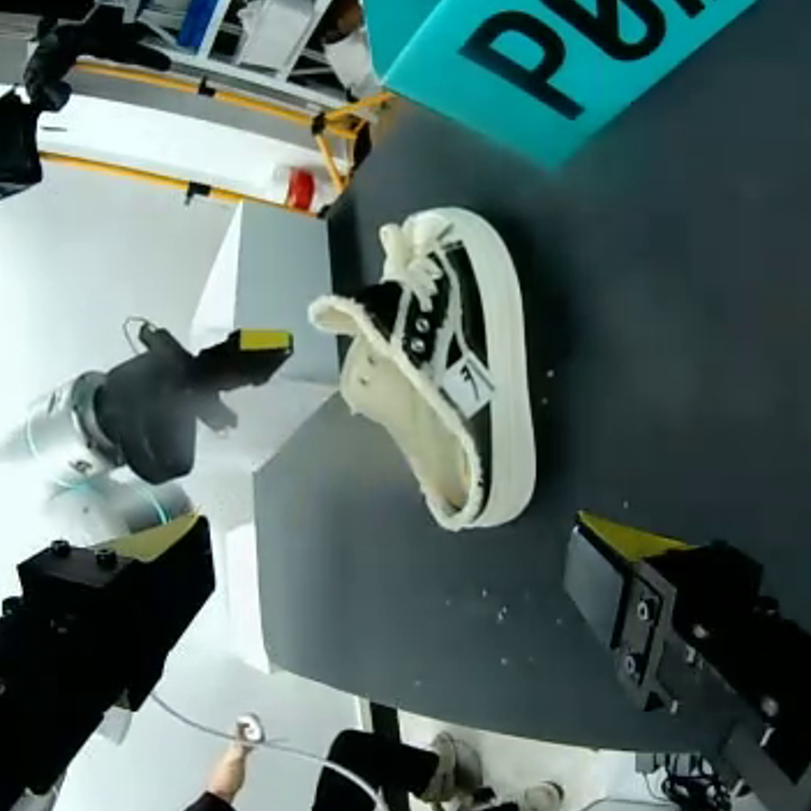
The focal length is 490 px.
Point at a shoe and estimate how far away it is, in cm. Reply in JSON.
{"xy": [433, 366], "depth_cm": 32.3}
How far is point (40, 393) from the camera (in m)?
1.40
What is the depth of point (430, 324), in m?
0.33
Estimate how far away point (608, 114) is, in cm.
28.9
